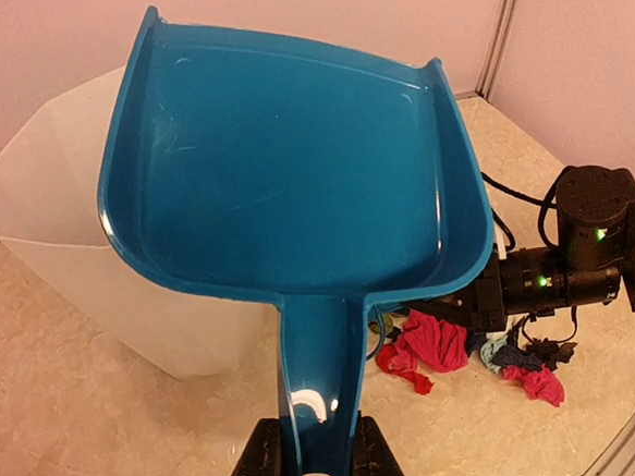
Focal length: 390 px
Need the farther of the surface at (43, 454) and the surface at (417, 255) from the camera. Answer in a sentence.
The surface at (43, 454) is the more distant one.
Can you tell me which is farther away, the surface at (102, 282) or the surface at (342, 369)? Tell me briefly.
Probably the surface at (102, 282).
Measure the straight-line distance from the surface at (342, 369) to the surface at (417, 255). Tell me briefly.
5.2 centimetres or so.
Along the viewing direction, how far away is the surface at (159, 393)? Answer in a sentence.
Its depth is about 39.4 centimetres.
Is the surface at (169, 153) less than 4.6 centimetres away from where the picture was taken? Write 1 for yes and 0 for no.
0
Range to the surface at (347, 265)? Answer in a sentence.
Its depth is about 11.6 centimetres.
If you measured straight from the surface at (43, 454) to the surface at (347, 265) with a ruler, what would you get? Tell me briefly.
Looks like 46.7 centimetres.
